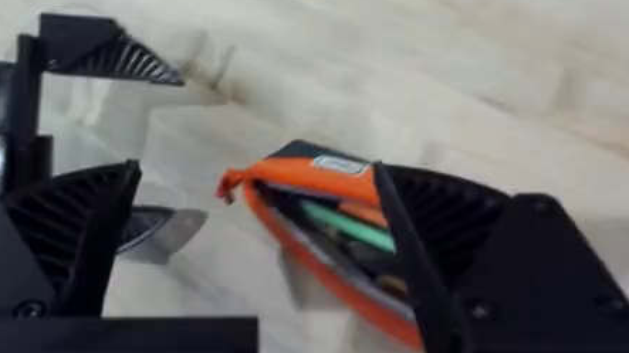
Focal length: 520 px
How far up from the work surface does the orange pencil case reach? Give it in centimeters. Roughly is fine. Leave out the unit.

8

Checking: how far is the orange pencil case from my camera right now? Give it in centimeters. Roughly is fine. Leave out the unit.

38

